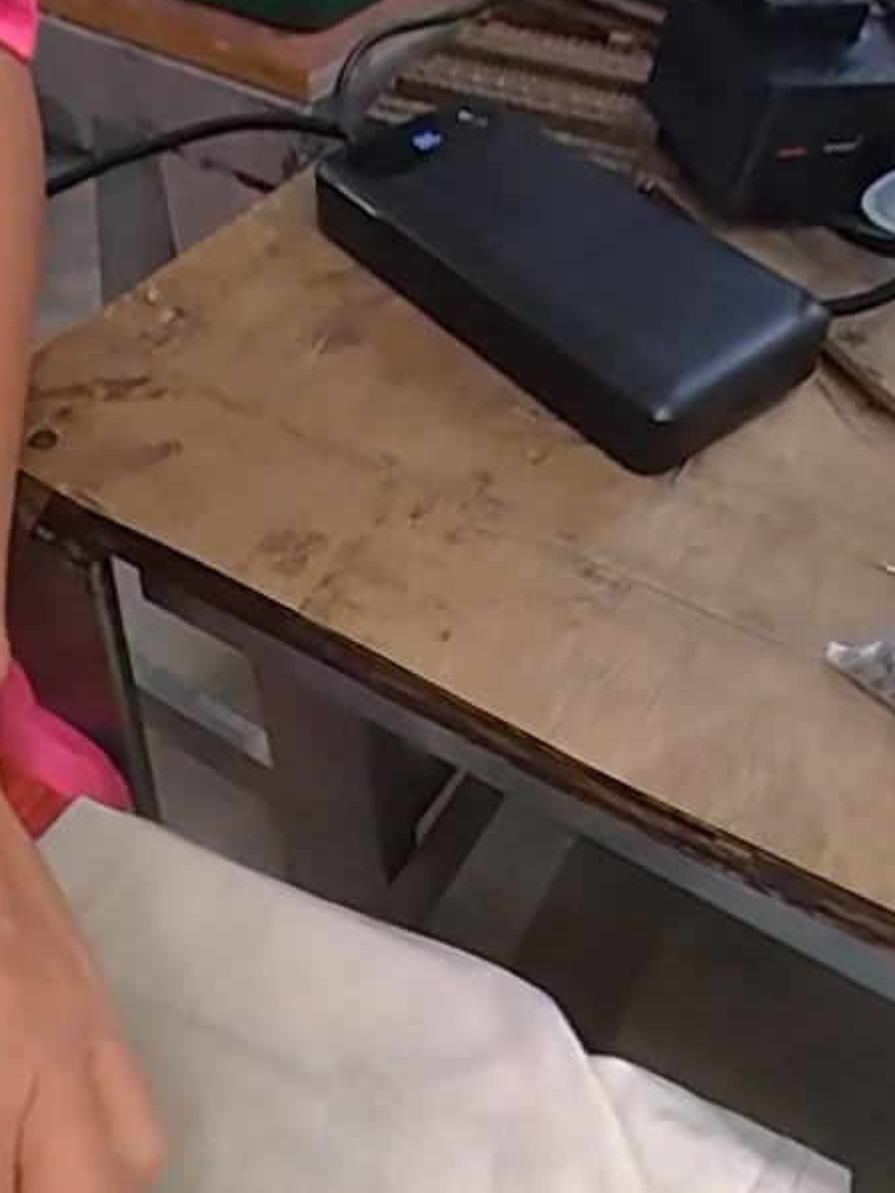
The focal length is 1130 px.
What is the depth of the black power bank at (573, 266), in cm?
34.4
